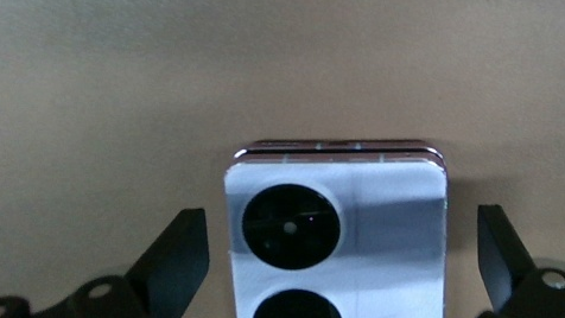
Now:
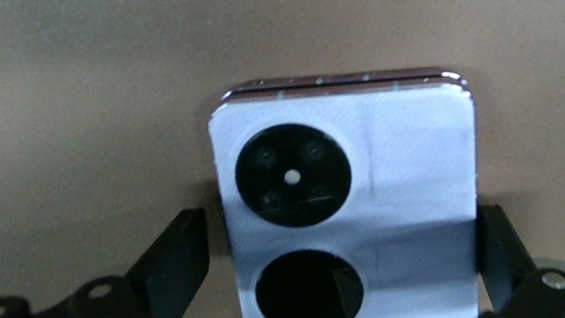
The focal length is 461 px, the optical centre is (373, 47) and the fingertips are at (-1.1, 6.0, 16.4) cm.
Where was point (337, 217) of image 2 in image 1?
[325, 263]
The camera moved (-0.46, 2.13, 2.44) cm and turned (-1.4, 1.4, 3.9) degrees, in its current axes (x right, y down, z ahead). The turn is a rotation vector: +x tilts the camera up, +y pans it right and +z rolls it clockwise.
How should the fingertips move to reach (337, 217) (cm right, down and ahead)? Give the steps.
Match in image 1: (325, 263)
Lens distortion: small
Corrected for the turn = (325, 263) rotated by (1.4, -1.4, -3.9) degrees = (329, 253)
Shift in y = 253 - 217 = 36 px
Pixels from centre = 253 - 47 = 206 px
Depth = (focal length × move down - pixels from centre × move ahead) / shift = (461 × 2.13 - 206 × 2.44) / 36 = (981.93 - 502.64) / 36 = 479.29 / 36 = 13.3 cm
Right of the camera = (x - centre x) × depth / focal length = (337 - 373) × 13.3 / 461 = -1.0 cm
Down from the camera = (y - centre y) × depth / focal length = (217 - 47) × 13.3 / 461 = 4.9 cm
From the fingertips = (right, down, depth) - fingertips = (-1.0, 4.9, 13.3) - (-1.1, 6.0, 16.4) = (0.1, -1.1, -3.1) cm
Between the fingers? maybe
